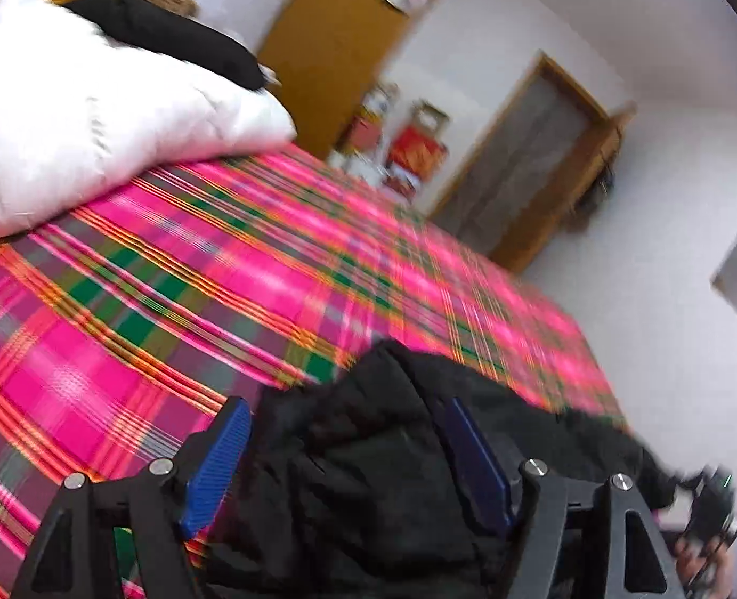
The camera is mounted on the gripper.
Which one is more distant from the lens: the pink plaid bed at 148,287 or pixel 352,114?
pixel 352,114

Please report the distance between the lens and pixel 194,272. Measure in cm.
approximately 37 centimetres

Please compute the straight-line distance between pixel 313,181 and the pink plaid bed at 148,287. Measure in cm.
approximately 66 centimetres

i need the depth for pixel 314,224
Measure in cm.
approximately 67 centimetres

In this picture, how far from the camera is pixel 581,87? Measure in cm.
approximately 195 centimetres

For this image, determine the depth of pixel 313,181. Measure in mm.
approximately 880 millimetres

